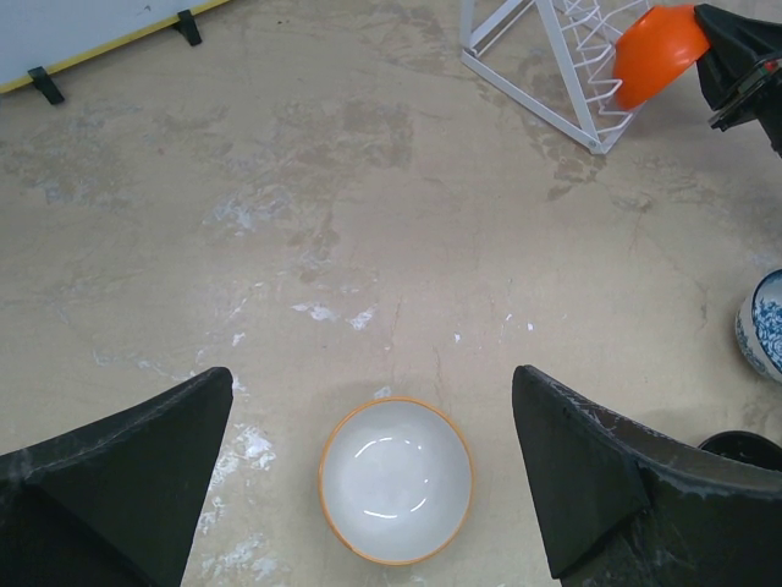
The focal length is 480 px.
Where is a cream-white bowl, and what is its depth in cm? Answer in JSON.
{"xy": [395, 476], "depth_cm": 37.2}
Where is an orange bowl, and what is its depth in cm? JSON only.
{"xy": [666, 42], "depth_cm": 42.5}
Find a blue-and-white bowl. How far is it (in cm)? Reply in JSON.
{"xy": [759, 318], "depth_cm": 45.5}
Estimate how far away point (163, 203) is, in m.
0.435
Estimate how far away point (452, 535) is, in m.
0.330
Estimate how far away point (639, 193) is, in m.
0.509
